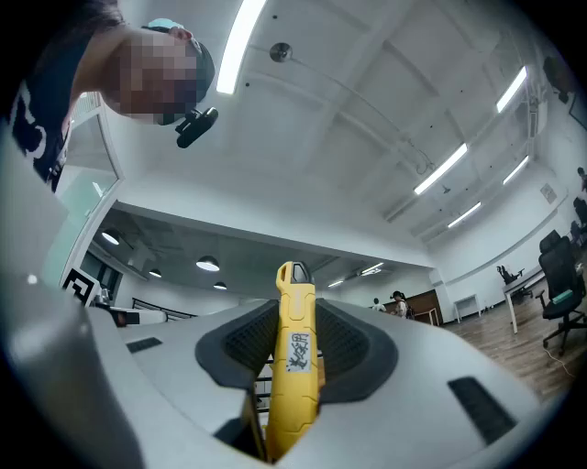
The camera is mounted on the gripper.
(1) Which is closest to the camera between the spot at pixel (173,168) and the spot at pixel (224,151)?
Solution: The spot at pixel (173,168).
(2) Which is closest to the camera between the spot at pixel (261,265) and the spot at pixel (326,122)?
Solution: The spot at pixel (326,122).
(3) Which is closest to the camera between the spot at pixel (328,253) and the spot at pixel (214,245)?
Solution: The spot at pixel (328,253).
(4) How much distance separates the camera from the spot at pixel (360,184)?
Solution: 2.99 meters.
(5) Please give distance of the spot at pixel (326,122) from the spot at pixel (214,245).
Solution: 5.48 meters.
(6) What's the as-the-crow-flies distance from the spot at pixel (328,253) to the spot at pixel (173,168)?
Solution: 3.05 meters.
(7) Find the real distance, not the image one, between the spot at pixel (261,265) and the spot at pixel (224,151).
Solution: 5.34 meters.
